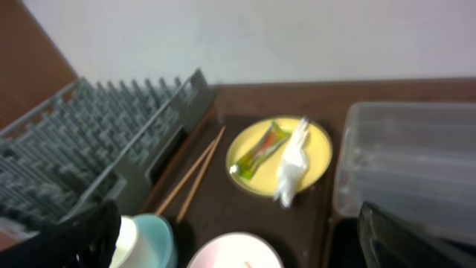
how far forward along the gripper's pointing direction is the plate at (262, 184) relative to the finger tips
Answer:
Only counting the approach direction, the plate at (262, 184) is forward of the fingertip plane by 264 mm.
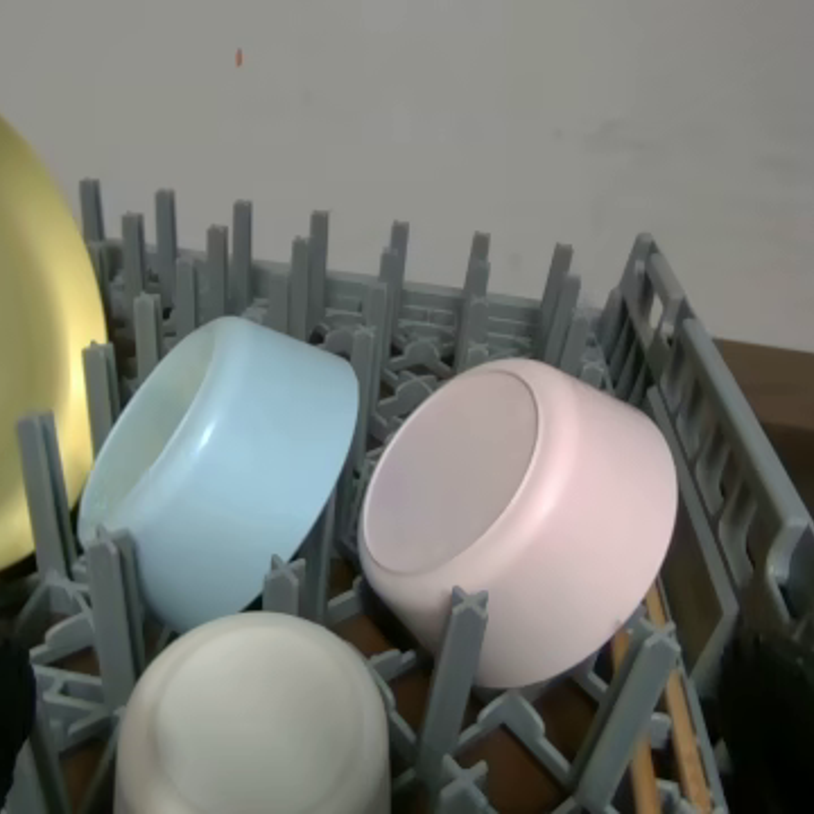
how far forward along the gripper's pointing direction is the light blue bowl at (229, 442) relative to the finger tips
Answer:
Only counting the approach direction, the light blue bowl at (229, 442) is forward of the fingertip plane by 126 mm.
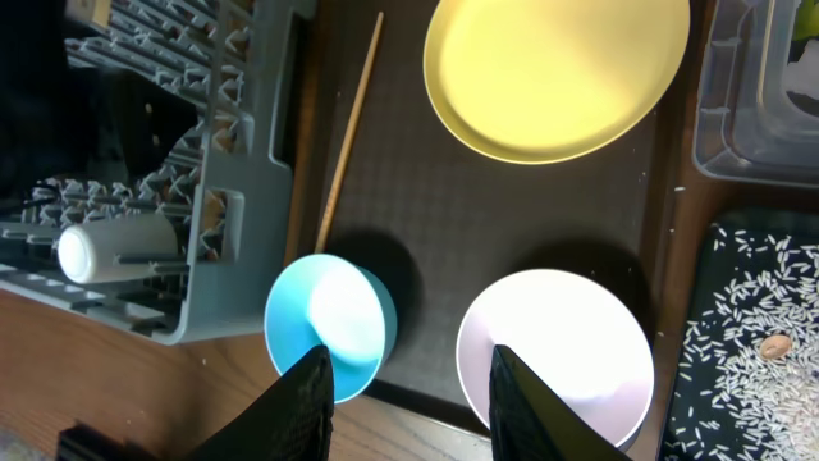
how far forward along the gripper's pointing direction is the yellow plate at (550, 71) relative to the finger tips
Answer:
Only counting the approach direction, the yellow plate at (550, 71) is forward of the fingertip plane by 267 mm.
